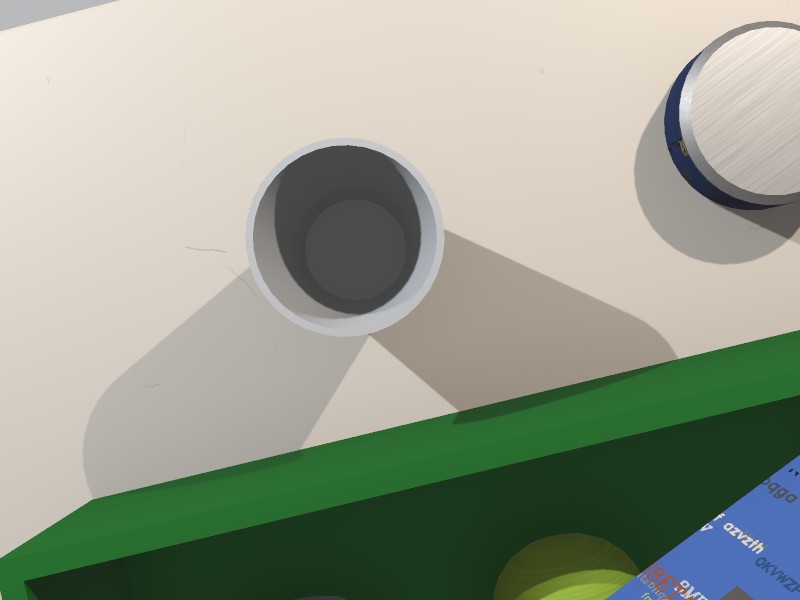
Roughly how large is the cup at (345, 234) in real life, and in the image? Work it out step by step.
Actual size: about 7.8 cm
Edges: (300, 325), (389, 148)
Size in pixels = sqrt((389 - 300)^2 + (325 - 148)^2) = 198 px
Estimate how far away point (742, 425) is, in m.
0.492
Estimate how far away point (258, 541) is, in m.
0.492
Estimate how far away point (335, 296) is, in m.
0.489
